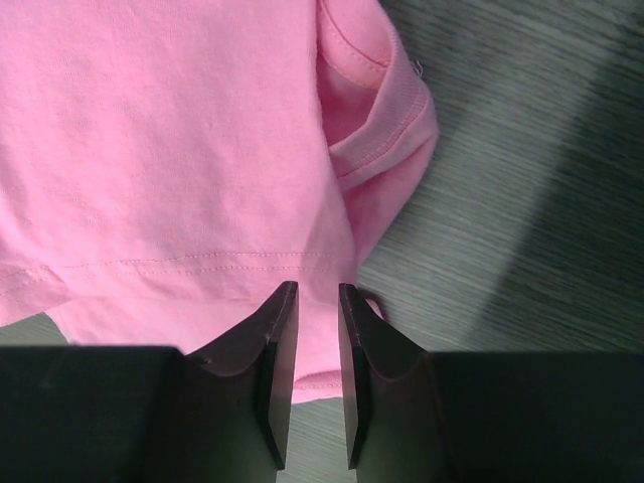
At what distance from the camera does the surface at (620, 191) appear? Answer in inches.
5.7 in.
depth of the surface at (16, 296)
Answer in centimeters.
17.1 cm.
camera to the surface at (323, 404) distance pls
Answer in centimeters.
22.0 cm.
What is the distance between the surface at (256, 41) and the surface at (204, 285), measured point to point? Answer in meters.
0.098 m.
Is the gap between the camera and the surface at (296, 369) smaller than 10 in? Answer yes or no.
Yes.
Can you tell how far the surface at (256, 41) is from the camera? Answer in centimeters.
13.3 cm.
